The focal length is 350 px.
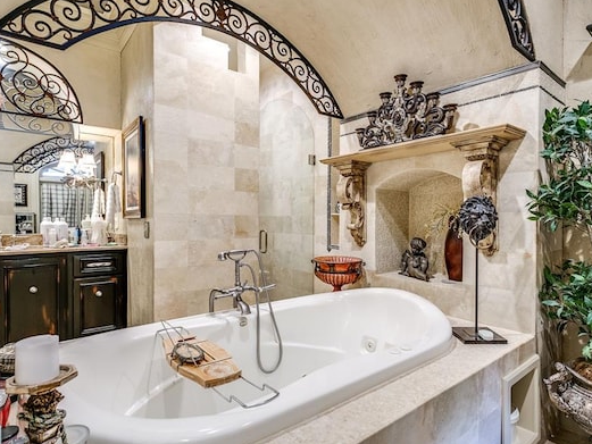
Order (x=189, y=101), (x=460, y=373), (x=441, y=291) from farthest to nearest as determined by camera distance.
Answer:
(x=189, y=101) > (x=441, y=291) > (x=460, y=373)

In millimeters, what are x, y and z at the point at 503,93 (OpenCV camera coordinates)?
(1255, -772, 2034)

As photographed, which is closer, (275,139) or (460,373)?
(460,373)

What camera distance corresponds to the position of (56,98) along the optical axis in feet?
10.4

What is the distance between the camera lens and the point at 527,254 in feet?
6.31

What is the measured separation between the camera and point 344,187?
2861 mm

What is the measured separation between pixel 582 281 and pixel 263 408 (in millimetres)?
1602

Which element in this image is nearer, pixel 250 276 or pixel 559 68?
pixel 559 68

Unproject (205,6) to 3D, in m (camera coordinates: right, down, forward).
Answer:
(-0.56, -1.34, 2.21)

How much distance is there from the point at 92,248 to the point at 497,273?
3.59 meters

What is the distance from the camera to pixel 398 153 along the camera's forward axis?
2.48m

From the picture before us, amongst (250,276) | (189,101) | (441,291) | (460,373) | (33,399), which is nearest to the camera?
(33,399)

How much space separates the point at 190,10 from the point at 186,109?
97 cm

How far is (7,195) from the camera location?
3.60 meters

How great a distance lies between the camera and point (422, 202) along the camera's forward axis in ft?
9.65

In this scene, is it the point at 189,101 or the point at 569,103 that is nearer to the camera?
the point at 569,103

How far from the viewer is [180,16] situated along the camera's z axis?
2.10 meters

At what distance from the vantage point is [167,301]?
9.61ft

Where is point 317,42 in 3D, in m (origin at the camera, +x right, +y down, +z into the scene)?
(0.17, -1.35, 2.63)

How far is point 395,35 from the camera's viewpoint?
7.58ft

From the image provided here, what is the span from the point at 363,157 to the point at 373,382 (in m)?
1.75

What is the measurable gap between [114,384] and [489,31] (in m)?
2.71

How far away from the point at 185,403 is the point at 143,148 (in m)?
2.17
